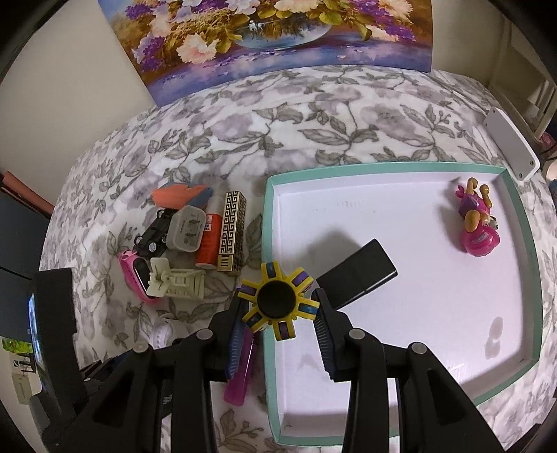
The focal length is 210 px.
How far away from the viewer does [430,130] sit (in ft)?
0.65

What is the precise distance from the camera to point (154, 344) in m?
0.19

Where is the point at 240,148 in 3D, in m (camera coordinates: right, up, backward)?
(-0.046, 0.113, -0.248)

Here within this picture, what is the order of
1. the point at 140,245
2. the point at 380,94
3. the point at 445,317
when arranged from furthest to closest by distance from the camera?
the point at 380,94
the point at 140,245
the point at 445,317

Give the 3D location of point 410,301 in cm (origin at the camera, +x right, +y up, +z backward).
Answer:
(11.2, -5.2, -15.0)

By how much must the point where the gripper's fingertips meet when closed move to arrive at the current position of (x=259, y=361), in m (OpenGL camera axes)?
(-0.017, -0.070, -0.036)

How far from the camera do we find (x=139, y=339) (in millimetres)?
196

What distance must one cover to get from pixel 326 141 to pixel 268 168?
0.246 ft

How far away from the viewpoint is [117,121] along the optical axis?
0.41 meters

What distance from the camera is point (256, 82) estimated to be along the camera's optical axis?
30.1 centimetres

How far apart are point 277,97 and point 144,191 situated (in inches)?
9.67

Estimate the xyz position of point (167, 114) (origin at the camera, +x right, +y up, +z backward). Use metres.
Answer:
(-0.224, 0.255, -0.341)

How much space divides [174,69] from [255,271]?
42.8cm

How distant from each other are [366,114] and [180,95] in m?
0.38

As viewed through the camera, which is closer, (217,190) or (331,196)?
(331,196)

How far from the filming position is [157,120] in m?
0.35

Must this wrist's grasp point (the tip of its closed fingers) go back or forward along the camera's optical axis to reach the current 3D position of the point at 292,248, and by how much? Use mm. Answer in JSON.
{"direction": "forward", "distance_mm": 61}

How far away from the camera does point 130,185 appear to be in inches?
11.52

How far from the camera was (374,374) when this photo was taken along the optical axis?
0.175 ft

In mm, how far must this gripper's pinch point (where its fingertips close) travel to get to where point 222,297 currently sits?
85

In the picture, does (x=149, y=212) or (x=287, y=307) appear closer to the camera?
(x=287, y=307)

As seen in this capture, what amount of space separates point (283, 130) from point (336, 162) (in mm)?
86

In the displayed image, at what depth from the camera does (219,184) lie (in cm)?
23.6

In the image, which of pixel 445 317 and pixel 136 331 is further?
pixel 136 331

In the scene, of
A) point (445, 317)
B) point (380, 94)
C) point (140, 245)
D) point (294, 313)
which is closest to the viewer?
point (294, 313)

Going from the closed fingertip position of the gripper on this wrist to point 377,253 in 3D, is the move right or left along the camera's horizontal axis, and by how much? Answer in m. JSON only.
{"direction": "right", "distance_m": 0.066}

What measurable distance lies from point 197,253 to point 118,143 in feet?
1.42
